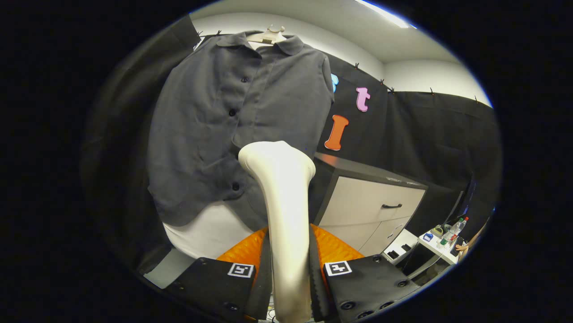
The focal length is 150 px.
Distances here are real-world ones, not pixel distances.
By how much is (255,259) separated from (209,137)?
10.89 inches

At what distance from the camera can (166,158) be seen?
0.23 meters

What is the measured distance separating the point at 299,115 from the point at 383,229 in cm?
58.8

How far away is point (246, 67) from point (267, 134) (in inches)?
7.77

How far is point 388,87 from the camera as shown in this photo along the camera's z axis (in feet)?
3.57

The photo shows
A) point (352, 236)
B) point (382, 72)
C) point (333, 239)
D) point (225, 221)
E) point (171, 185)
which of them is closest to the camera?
point (333, 239)

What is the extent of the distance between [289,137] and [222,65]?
26.5cm

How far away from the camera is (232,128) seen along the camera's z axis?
27.8 centimetres

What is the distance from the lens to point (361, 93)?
3.384 feet

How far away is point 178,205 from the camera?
0.26 metres

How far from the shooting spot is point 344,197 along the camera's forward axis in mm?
321

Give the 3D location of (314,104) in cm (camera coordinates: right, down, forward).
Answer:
(5.8, -17.3, 32.1)

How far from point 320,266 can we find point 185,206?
0.34 meters

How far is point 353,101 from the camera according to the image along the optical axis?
3.398ft

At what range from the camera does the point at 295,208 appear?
0.12 m

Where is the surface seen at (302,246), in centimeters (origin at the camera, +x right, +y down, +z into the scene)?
(0.9, 6.9, 9.7)

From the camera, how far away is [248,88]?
10.48 inches

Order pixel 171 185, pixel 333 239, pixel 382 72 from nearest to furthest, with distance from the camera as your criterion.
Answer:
pixel 333 239 → pixel 171 185 → pixel 382 72

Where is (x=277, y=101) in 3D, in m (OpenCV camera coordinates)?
(-0.028, -0.169, 0.296)

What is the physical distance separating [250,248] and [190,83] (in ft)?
1.20

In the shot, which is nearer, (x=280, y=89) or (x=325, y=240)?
(x=325, y=240)

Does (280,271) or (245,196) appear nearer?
(280,271)

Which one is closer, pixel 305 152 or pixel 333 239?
pixel 333 239
